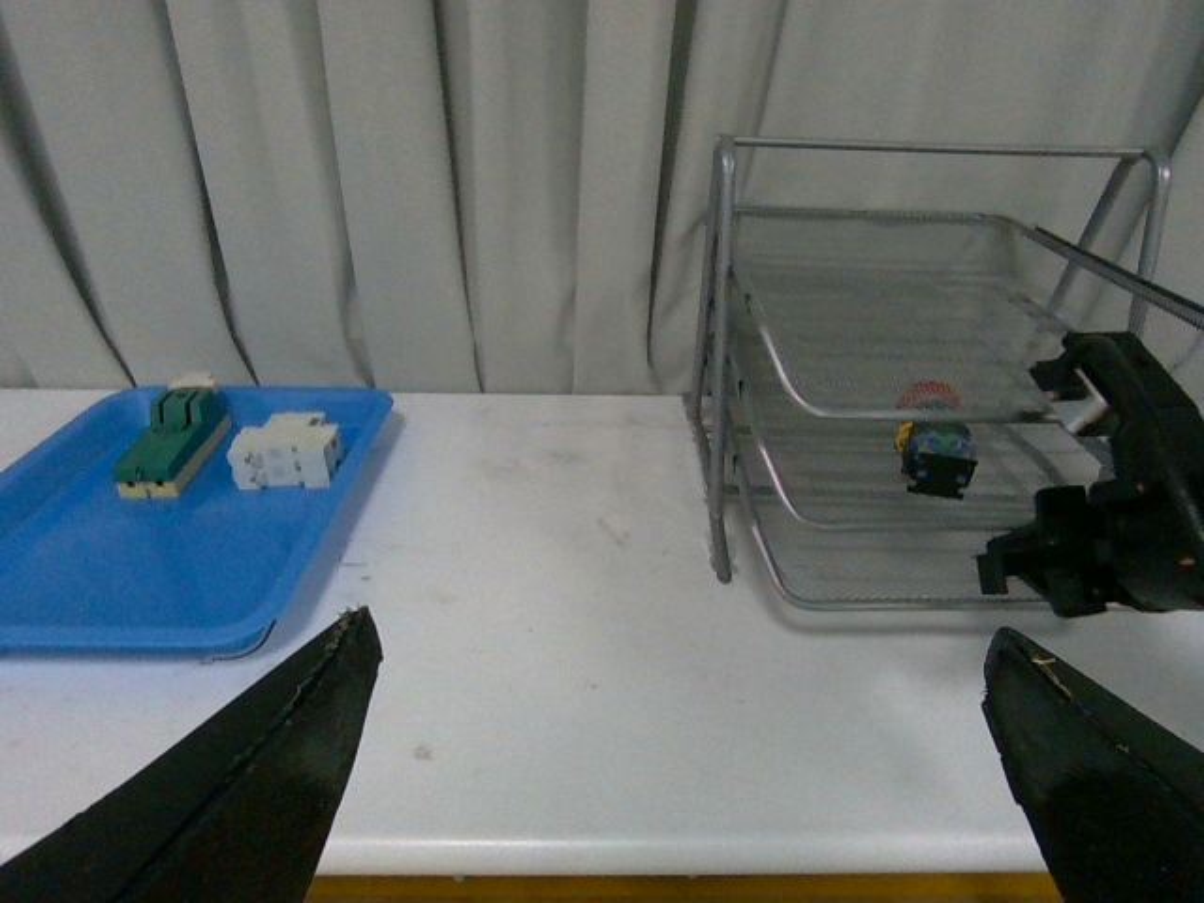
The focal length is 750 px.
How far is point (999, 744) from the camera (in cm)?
9.6
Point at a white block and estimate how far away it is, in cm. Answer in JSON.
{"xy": [283, 454], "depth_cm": 58.5}
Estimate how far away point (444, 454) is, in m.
0.651
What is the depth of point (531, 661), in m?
0.442
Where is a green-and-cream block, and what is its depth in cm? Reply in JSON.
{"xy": [170, 437], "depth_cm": 60.9}
